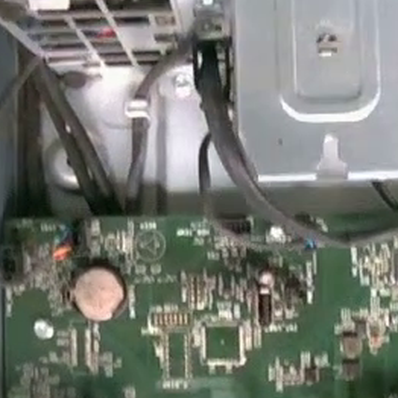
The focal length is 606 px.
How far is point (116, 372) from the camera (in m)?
0.24
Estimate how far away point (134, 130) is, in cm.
25.8
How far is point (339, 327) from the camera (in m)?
0.24
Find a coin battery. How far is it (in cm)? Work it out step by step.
Position in the image: (99, 292)
Edge pixels: (70, 293), (126, 293)
Size in the image = 126 - 70 = 56 px
Physical size ≈ 2.2 cm
Depth = focal length * physical size / size in the image = 606 * 2.2 / 56 = 23.8 cm
